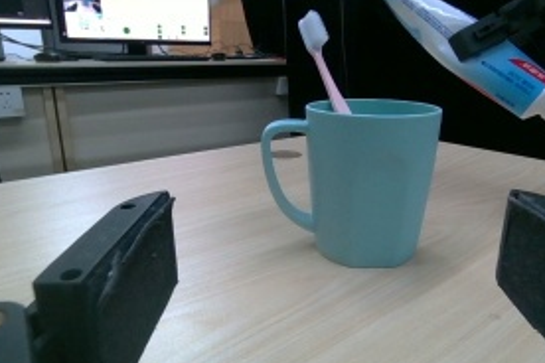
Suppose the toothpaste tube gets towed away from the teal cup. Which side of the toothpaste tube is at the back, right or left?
left
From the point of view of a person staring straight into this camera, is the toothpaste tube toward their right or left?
left
